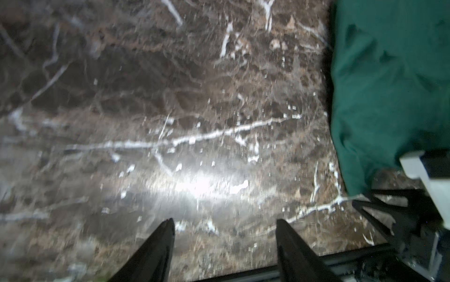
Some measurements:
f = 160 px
If I want the jaws centered on the cloth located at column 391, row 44 vertically in the wrist view, how far up or down do I go?
A. down 10 cm B. up 10 cm
-> B
